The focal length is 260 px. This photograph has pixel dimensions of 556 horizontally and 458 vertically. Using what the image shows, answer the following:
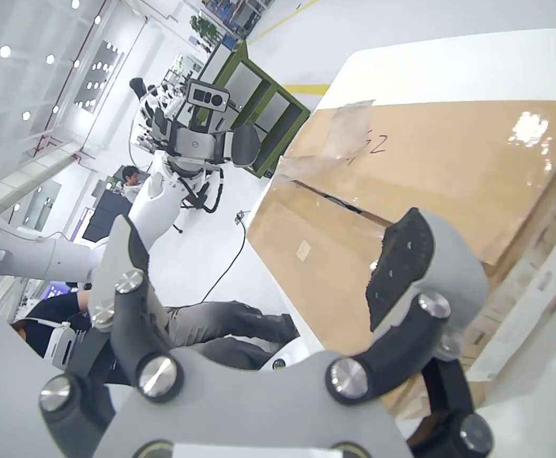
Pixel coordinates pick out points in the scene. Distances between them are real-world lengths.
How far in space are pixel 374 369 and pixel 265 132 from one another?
223.9cm

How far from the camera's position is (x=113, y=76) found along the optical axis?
510.2cm

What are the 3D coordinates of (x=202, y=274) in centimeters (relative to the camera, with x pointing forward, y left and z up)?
(242.7, 73.3, -43.1)

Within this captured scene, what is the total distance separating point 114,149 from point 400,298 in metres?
6.84

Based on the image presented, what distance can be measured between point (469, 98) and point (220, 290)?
6.455ft

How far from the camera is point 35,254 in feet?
1.56

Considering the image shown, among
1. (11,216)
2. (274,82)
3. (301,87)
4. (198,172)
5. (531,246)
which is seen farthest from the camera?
(11,216)

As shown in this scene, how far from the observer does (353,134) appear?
0.29m

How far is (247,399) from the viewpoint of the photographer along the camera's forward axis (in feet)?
0.19

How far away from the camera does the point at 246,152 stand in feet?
1.13

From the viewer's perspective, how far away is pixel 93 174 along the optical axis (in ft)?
17.43

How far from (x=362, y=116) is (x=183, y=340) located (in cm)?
101.4

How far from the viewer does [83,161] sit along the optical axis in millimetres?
5308

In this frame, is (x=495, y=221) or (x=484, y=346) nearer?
(x=495, y=221)

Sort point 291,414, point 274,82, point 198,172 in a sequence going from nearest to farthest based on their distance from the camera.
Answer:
1. point 291,414
2. point 198,172
3. point 274,82

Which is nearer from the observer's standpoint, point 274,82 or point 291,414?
point 291,414

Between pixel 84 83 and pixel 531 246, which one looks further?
pixel 84 83

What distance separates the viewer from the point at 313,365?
0.07 m

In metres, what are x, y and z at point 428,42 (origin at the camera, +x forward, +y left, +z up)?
(0.462, -0.304, 0.374)

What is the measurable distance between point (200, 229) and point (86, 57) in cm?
545.2

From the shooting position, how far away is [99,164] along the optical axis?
5.43 meters

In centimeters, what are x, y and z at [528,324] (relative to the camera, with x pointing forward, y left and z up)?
(21.9, -21.8, -8.5)

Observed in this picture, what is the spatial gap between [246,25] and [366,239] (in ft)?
19.59
